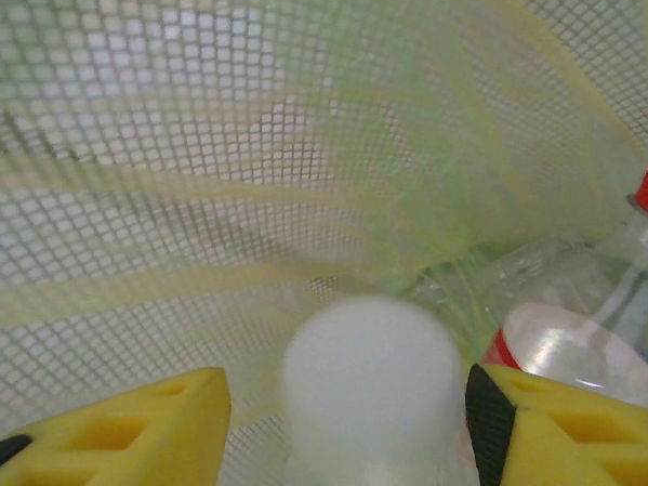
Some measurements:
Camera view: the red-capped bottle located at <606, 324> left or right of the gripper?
right
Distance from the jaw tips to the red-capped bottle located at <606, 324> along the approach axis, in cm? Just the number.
4.6
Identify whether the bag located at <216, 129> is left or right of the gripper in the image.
left
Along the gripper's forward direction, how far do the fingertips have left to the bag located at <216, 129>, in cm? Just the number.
3.0
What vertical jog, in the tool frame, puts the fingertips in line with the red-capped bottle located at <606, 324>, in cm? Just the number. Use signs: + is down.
2.0
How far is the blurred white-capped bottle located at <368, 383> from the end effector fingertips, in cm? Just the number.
0.7
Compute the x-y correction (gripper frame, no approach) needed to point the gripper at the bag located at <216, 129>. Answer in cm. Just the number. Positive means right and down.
-3.0, -5.0
